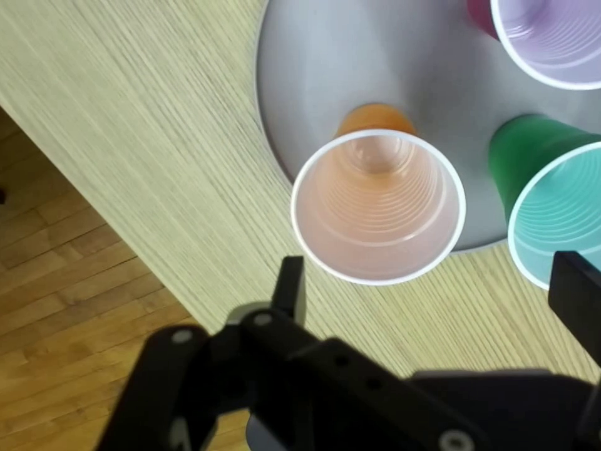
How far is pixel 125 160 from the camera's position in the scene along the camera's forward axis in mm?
393

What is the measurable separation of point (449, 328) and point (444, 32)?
0.848ft

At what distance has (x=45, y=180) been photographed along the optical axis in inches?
51.66

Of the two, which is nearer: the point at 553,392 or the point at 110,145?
the point at 553,392

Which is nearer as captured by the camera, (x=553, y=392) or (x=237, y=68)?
(x=553, y=392)

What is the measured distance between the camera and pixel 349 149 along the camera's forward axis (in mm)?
347

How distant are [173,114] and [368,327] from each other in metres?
0.253

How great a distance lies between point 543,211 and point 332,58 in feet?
0.612

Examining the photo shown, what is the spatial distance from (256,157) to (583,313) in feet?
0.916

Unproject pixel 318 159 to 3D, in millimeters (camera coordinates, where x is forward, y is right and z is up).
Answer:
(245, 10, 35)

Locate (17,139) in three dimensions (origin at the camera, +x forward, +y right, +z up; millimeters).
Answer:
(1277, -737, 224)

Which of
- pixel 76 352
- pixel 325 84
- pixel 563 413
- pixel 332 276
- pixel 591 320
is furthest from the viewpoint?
pixel 76 352

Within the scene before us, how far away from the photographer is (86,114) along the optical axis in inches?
14.99

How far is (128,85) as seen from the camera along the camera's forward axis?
0.365 metres

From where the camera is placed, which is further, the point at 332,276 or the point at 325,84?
the point at 332,276

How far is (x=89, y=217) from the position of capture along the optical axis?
52.84 inches

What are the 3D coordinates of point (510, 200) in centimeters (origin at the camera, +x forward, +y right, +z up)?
(25.0, 11.9, 1.4)

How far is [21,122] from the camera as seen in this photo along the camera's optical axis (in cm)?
38.9

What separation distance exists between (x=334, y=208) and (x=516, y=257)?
0.113 m

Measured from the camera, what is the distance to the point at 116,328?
1.526 metres

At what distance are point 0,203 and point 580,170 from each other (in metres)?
1.470

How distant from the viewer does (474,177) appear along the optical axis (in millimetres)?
347

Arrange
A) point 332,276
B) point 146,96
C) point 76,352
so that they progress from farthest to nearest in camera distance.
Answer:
point 76,352, point 332,276, point 146,96
